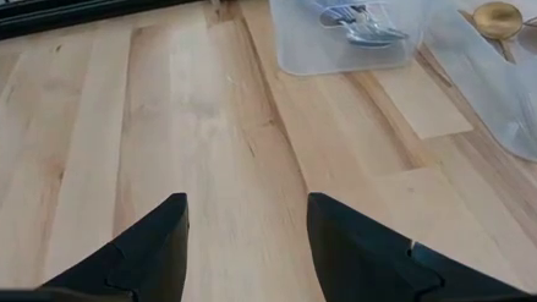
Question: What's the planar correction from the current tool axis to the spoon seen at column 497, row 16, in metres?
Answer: Right: 0.255 metres, then up: 0.034 metres

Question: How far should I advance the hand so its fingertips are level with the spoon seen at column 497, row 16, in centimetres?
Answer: 29.2 centimetres

